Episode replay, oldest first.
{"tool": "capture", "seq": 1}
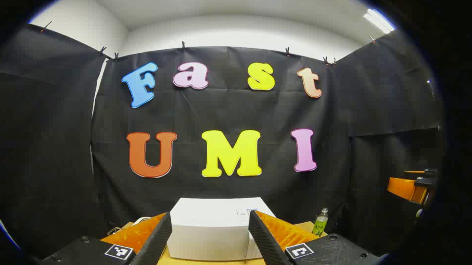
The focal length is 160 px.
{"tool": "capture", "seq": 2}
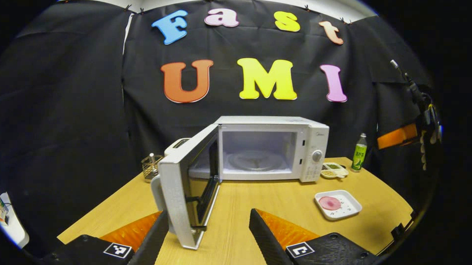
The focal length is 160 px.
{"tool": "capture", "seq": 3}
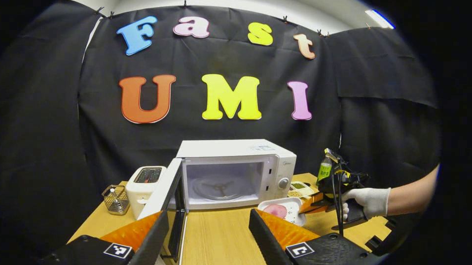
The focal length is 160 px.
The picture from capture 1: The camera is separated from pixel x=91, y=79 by 0.643 meters.
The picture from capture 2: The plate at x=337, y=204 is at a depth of 0.375 meters.
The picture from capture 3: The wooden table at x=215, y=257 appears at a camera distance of 0.273 meters.
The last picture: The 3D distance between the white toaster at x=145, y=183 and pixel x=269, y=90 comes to 0.851 meters.
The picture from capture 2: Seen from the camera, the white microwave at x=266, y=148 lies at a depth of 0.708 meters.
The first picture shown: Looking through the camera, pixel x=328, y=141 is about 0.922 meters away.
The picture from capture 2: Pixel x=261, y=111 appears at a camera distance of 0.889 meters.
